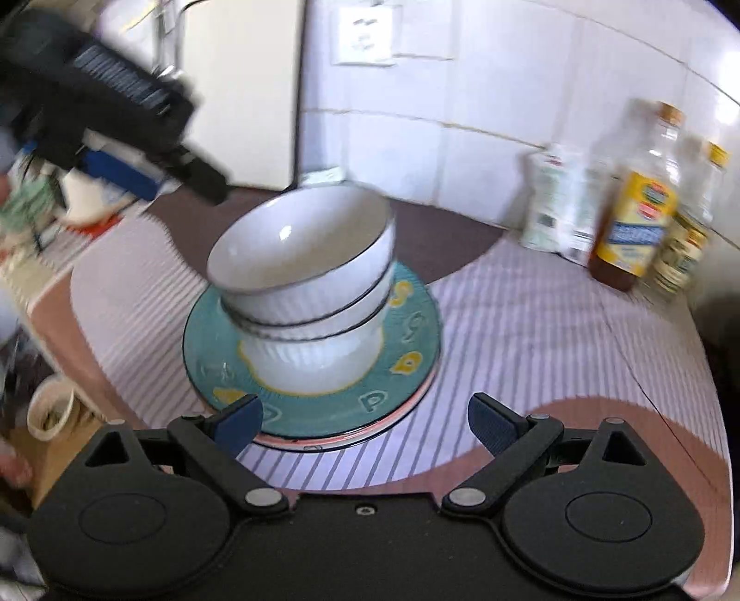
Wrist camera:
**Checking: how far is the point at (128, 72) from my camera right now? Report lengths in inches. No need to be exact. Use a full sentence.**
Looking through the camera, the point at (128, 72) is about 3in away.

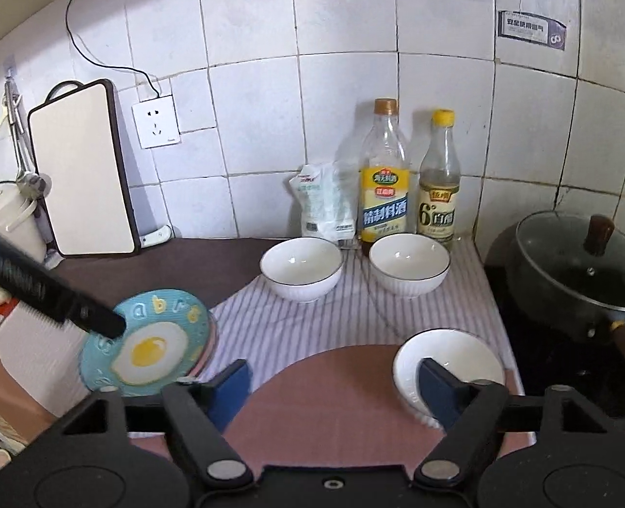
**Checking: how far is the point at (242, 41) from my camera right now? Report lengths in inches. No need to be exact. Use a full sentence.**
Looking through the camera, the point at (242, 41) is about 19in away.

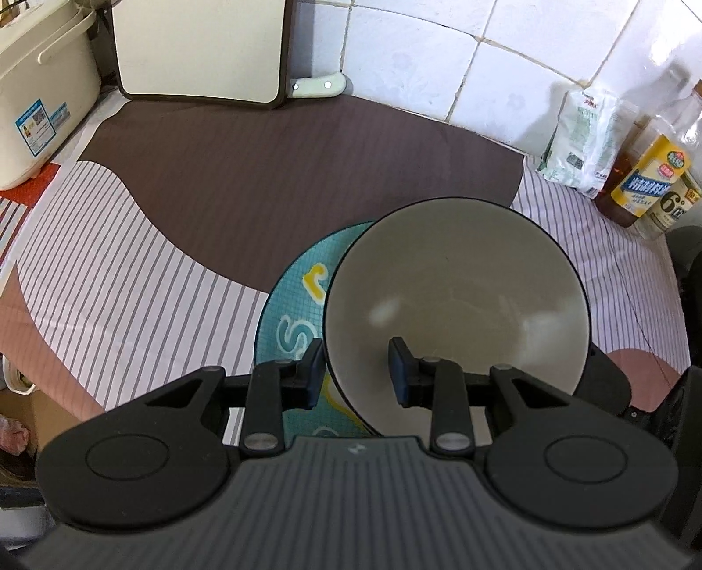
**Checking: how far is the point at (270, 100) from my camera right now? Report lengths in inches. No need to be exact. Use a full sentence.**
Looking through the camera, the point at (270, 100) is about 13in away.

